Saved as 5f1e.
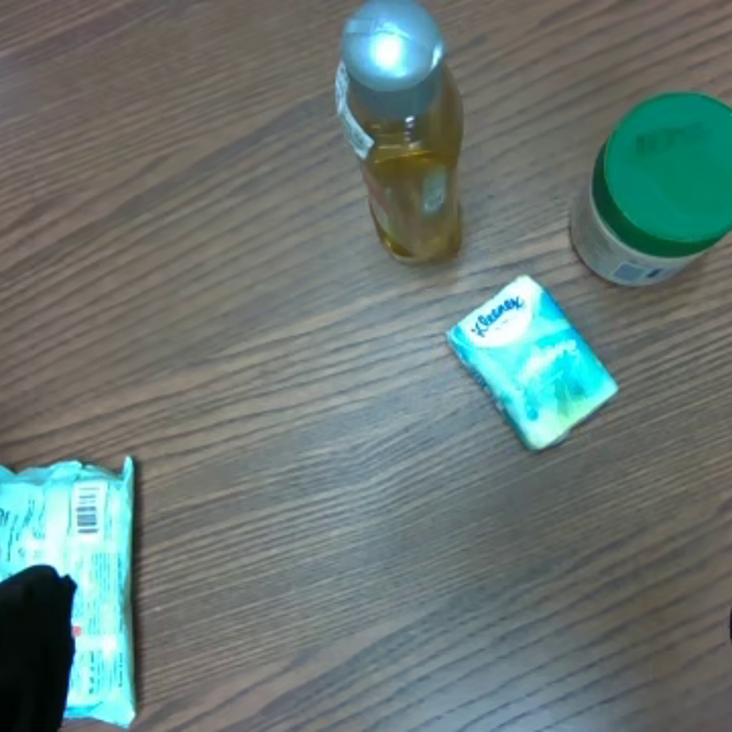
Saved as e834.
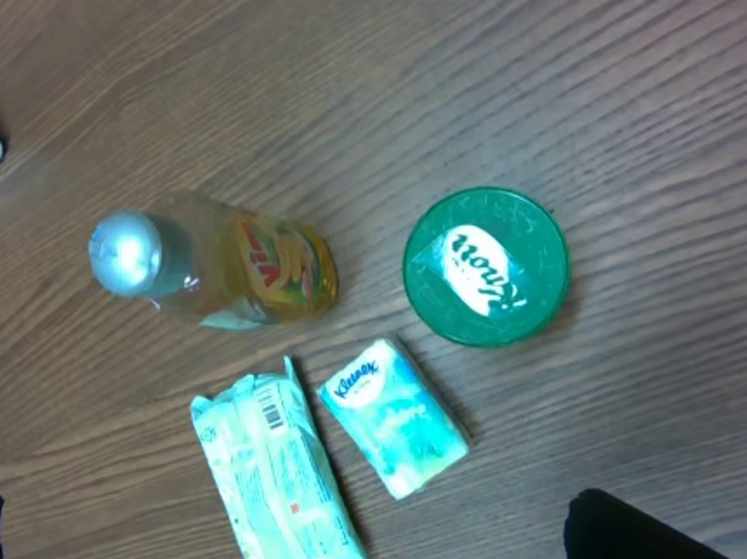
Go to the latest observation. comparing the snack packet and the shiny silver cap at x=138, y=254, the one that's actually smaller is the shiny silver cap.
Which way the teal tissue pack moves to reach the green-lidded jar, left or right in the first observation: right.
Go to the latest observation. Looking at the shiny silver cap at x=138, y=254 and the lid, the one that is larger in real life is the lid.
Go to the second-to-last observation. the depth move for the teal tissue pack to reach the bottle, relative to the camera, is closer
